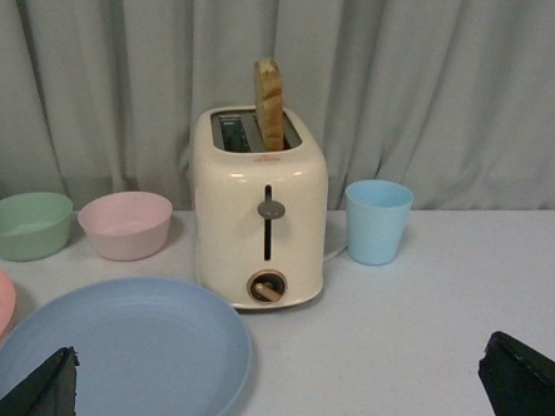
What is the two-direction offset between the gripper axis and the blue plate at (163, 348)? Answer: Left: 0.061 m, down: 0.257 m.
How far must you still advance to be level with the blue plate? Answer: 0.281 m.
